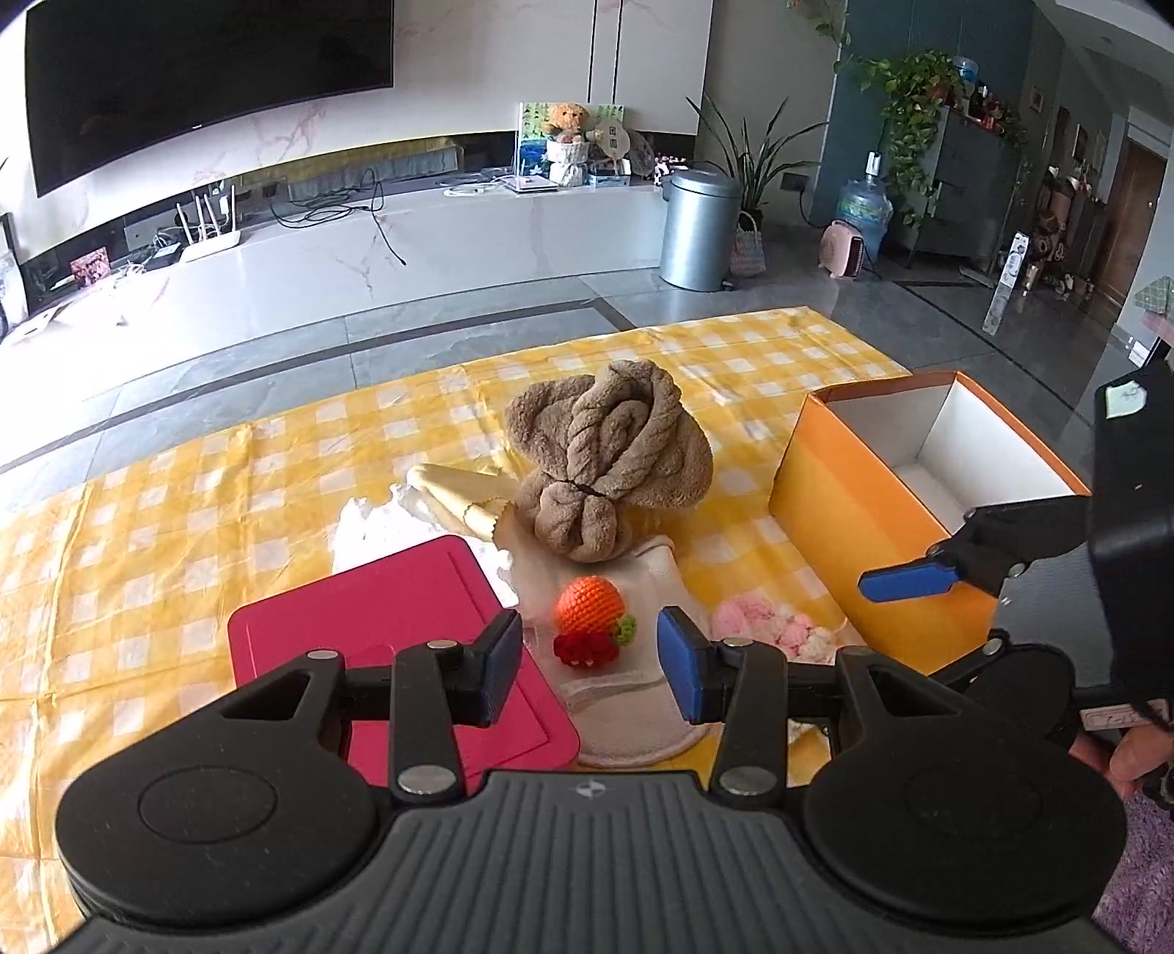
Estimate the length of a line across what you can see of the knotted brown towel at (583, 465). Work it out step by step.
True size ≈ 12.3 cm
Endpoints: (514, 504), (685, 409)
Size in the image = sqrt((685 - 514)^2 + (504 - 409)^2) = 196 px
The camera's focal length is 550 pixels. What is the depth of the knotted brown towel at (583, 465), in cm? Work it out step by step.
Distance = focal length * true size / size in the image = 550 * 12.3 / 196 = 34.5 cm
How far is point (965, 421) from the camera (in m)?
0.42
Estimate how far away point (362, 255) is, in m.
1.39
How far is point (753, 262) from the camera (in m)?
1.82
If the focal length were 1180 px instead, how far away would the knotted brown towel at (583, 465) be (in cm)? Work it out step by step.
Distance = focal length * true size / size in the image = 1180 * 12.3 / 196 = 74.1 cm
